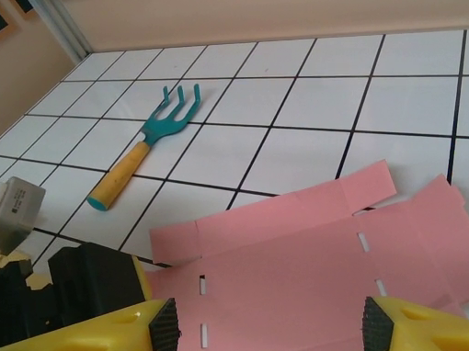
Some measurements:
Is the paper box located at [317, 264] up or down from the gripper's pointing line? down
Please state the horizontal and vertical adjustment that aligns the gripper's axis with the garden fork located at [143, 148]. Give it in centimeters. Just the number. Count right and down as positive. [-15.4, 9.4]
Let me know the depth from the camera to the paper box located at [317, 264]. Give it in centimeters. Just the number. 30.6
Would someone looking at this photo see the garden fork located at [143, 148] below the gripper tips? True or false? False.
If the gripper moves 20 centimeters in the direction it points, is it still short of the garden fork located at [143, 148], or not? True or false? True.
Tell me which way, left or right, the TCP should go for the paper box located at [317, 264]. right
